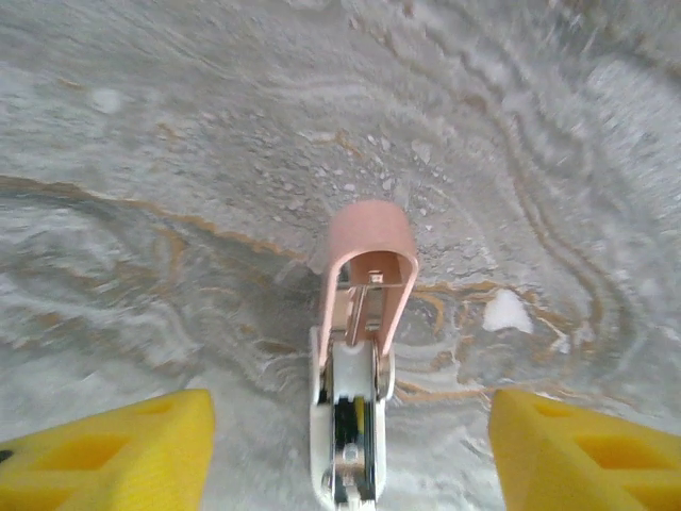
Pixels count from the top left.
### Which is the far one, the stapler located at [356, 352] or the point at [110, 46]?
The point at [110, 46] sits farther back.

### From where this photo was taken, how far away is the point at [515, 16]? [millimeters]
Its depth is about 189 millimeters.

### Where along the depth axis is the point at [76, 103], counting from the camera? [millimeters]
158 millimeters from the camera.

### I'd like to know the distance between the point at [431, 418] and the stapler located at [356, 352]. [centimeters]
My estimate is 4.9 centimeters.

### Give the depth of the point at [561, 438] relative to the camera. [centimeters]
The point at [561, 438] sits about 6.7 centimeters away.

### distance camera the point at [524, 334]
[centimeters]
17.1 centimeters from the camera.

